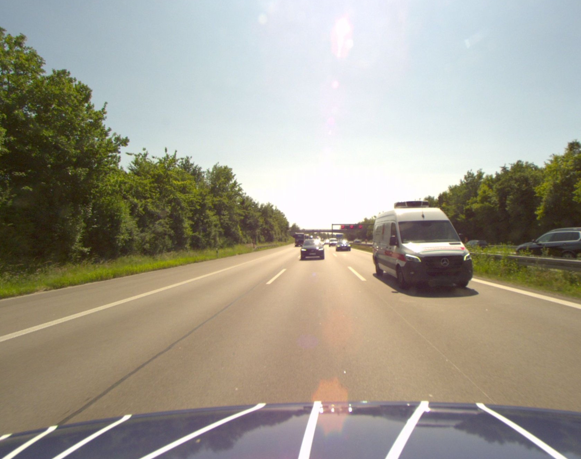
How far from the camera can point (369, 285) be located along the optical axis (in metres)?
10.7

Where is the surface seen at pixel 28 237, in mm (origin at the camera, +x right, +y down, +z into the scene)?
(-12697, 427, 16746)

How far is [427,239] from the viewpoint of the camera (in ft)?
39.2

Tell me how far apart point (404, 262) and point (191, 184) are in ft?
107

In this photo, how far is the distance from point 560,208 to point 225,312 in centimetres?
4432

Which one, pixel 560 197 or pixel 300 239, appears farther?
pixel 300 239

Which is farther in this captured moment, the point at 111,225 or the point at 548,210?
the point at 548,210

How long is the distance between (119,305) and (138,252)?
17842 millimetres

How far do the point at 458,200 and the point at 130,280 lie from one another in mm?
64248

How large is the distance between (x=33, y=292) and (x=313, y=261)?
15371 millimetres

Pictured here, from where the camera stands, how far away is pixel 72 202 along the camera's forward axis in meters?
20.7

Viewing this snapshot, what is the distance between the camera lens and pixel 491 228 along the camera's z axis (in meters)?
50.8

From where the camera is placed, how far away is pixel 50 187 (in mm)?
16900

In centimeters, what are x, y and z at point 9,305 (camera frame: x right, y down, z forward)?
(-865, 239, 1057)

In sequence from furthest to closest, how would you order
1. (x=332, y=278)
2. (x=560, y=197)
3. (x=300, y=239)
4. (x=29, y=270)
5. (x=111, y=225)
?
(x=300, y=239) > (x=560, y=197) > (x=111, y=225) > (x=29, y=270) > (x=332, y=278)

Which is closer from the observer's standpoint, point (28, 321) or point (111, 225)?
point (28, 321)

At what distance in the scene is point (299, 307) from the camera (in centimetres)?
791

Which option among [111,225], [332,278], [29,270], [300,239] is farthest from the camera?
[300,239]

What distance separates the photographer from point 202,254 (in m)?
32.2

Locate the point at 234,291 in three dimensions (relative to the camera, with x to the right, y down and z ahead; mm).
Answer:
(-1846, 2139, 10888)

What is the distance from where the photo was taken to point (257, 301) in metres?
8.81

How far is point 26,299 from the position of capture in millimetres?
11713

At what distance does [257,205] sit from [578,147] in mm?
58157
